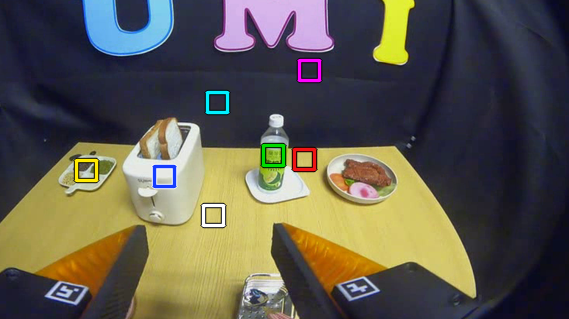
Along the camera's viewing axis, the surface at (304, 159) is 0.802 metres out.
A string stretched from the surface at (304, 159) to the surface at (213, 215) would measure 0.358 metres.
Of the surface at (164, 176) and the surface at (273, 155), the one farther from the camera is the surface at (273, 155).
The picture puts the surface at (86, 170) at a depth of 0.604 metres.
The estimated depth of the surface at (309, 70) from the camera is 0.714 metres.
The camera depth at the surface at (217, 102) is 0.740 metres.
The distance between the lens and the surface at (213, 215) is 0.562 metres.
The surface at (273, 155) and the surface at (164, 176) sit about 0.239 metres from each other.
